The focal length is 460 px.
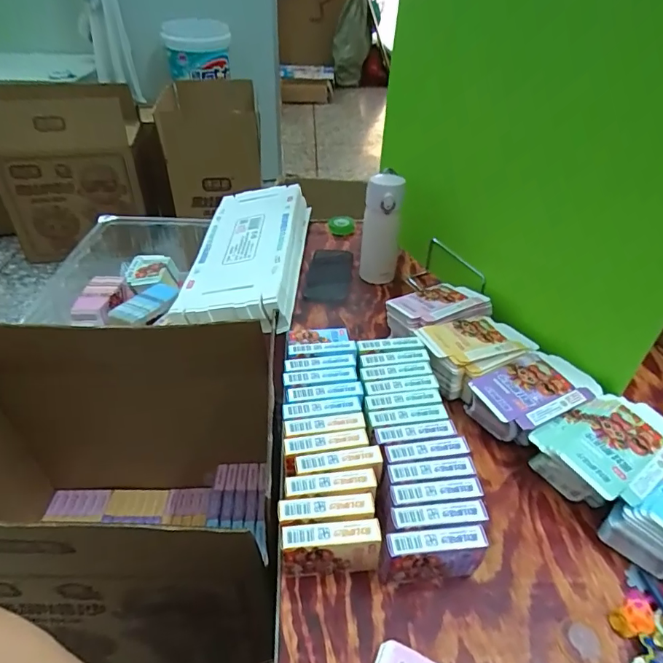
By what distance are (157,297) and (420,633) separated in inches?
29.01

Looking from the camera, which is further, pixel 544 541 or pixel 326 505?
pixel 544 541

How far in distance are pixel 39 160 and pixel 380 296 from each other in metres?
1.72

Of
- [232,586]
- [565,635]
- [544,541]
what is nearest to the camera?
[565,635]

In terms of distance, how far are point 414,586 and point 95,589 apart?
0.47 m

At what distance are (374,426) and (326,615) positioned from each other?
18.9cm

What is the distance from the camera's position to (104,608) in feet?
2.24

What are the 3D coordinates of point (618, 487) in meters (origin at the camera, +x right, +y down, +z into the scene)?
(0.293, 0.159, 0.473)

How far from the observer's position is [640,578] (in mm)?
467

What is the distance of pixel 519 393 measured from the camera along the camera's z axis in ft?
1.89

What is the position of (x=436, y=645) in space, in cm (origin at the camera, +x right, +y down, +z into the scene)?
(9.5, 28.4, 42.0)

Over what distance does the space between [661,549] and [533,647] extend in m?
0.16

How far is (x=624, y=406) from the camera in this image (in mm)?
541

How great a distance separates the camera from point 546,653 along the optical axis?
417 millimetres

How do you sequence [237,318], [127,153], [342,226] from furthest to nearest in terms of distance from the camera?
[127,153] > [342,226] > [237,318]

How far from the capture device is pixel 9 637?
29.7 cm

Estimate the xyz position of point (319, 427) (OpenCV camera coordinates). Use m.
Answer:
(-0.014, 0.108, 0.523)

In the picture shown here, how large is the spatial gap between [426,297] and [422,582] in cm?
40.2

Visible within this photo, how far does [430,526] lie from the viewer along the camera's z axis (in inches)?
17.19

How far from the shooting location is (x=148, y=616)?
0.70 m

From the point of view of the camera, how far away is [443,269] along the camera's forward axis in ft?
2.88

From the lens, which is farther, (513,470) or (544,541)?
(513,470)

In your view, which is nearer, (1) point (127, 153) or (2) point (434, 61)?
(2) point (434, 61)
